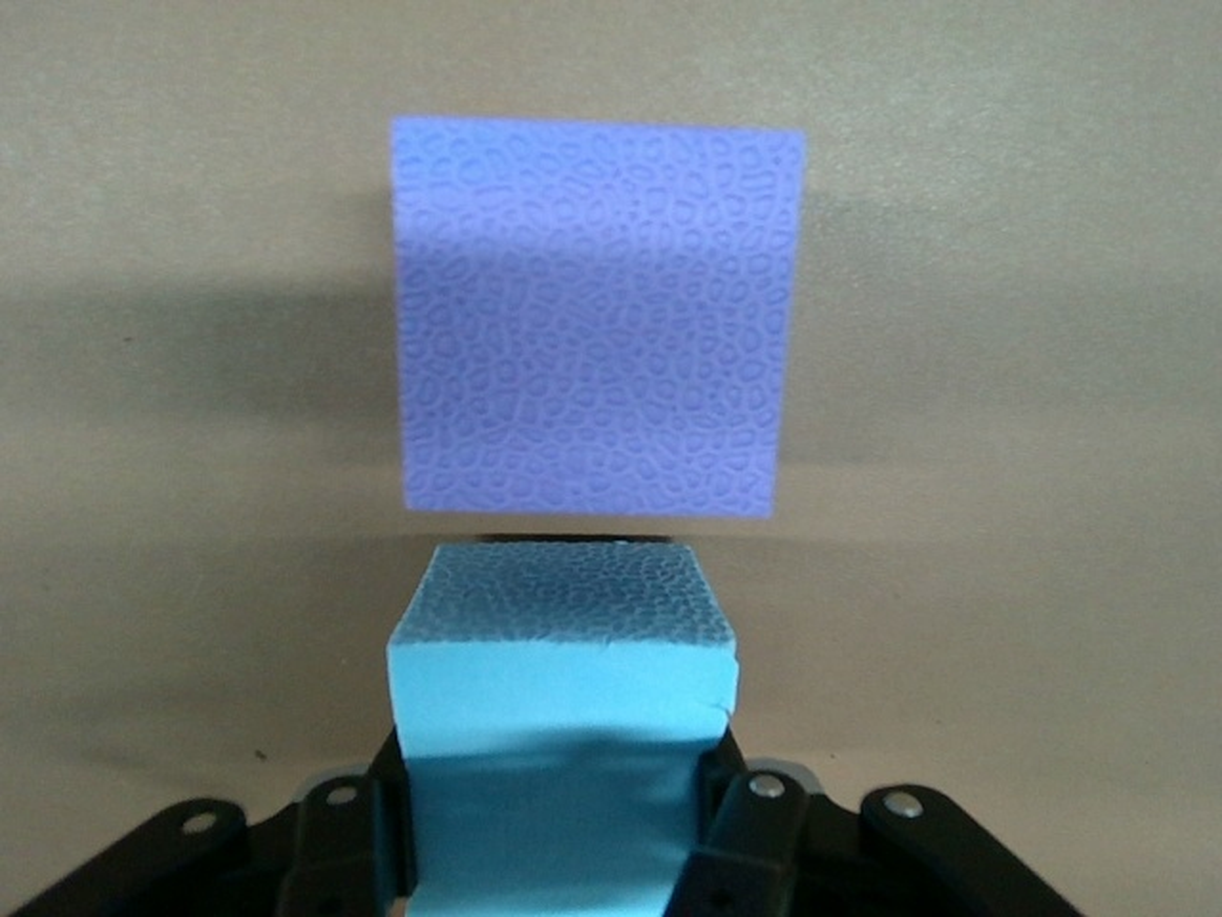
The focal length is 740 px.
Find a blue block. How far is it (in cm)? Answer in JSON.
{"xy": [566, 673], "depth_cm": 12.4}
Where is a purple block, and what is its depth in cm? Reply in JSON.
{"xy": [596, 272], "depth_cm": 11.7}
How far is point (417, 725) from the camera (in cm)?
12.3
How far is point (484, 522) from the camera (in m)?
0.181
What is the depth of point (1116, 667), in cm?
19.6
